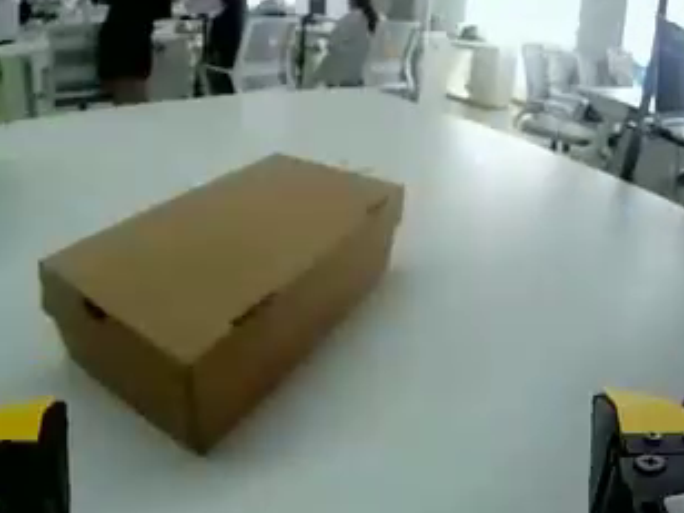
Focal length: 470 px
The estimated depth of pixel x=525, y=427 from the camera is 0.31 m.
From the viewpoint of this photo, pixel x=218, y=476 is 0.26 m away.
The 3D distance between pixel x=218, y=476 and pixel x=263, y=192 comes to 0.25 m.
